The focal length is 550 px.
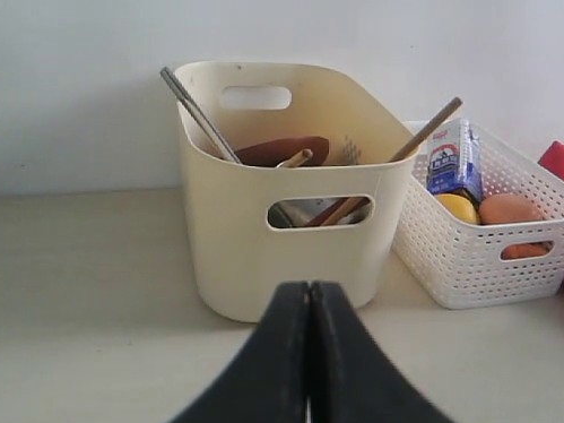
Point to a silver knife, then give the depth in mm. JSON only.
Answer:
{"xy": [196, 112], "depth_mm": 446}

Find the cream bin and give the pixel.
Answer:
(289, 226)

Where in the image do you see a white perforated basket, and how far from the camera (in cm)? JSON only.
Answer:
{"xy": [480, 256], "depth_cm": 44.0}

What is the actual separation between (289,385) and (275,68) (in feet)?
1.680

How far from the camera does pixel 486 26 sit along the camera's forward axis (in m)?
0.596

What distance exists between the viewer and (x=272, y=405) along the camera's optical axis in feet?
0.240

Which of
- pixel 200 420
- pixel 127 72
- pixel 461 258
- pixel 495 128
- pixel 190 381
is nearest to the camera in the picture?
pixel 200 420

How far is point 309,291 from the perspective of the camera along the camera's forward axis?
0.363ft

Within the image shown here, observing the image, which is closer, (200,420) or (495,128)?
(200,420)

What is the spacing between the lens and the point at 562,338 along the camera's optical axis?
0.450 metres

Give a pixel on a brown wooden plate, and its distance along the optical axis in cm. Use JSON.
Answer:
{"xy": [279, 149], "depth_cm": 47.9}

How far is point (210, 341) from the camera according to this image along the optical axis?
415 mm

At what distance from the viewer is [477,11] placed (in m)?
0.584

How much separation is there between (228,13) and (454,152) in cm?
26.7

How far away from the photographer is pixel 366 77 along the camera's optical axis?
0.595 metres

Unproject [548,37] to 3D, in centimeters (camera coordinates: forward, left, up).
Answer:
(62.5, -31.0, 20.1)

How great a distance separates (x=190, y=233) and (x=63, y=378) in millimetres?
152

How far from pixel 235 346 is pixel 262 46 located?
11.51 inches

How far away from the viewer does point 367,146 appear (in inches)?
19.56

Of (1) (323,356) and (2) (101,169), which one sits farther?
(2) (101,169)

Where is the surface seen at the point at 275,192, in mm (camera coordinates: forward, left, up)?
(362, 4, 12)
